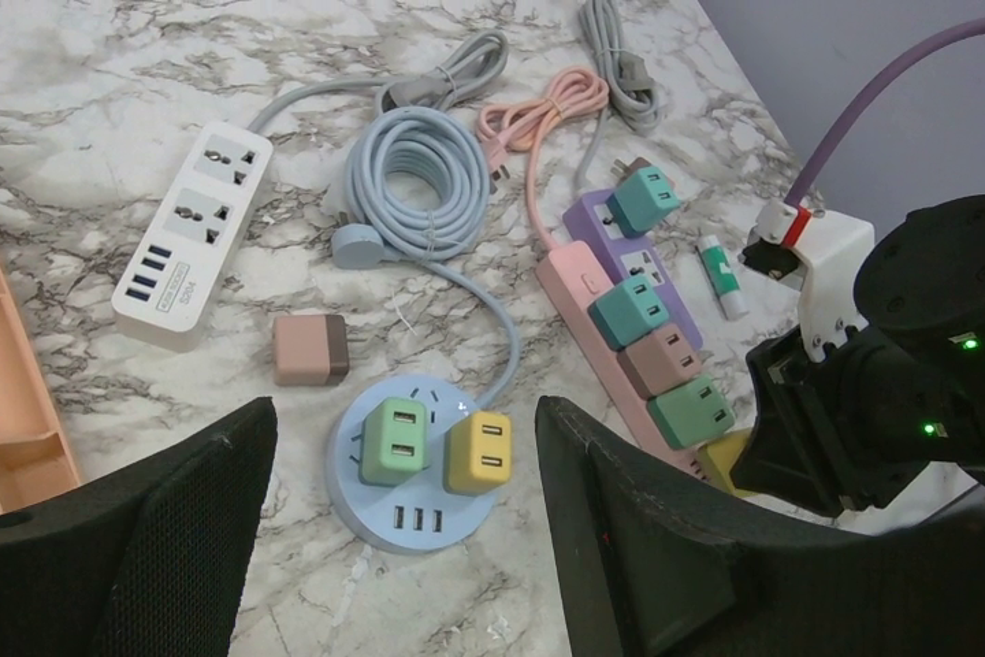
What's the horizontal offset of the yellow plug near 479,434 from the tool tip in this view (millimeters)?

Right: 33 millimeters

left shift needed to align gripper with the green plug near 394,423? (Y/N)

Y

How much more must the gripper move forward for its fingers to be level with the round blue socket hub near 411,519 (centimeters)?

5.8 centimeters

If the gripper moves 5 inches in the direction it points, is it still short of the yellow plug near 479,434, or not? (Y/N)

N

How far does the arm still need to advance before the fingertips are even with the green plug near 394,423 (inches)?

3.3 inches

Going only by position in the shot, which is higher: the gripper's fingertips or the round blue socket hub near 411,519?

The gripper's fingertips

